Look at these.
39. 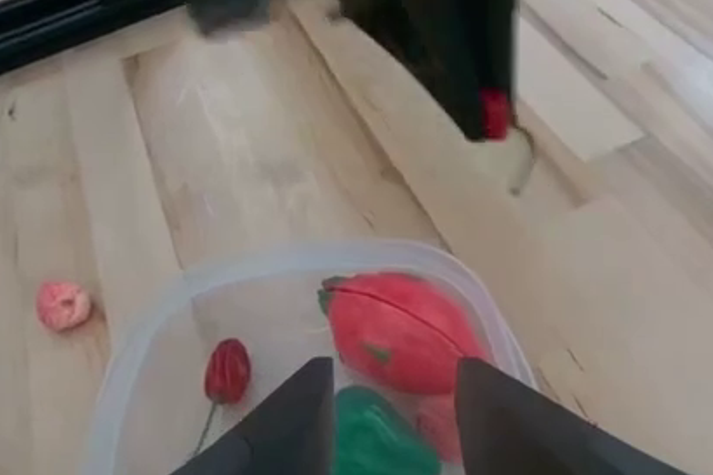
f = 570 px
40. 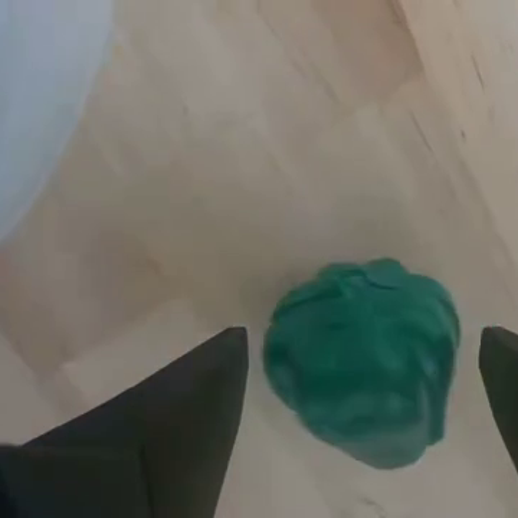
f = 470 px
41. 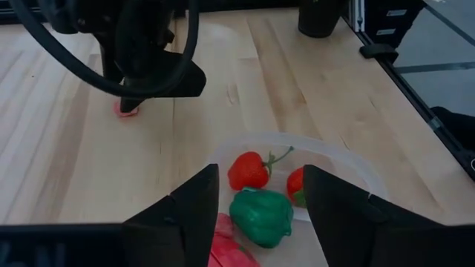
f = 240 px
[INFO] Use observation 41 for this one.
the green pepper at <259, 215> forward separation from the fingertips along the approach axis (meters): 0.065
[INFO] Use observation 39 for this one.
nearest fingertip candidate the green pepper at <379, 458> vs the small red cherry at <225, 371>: green pepper
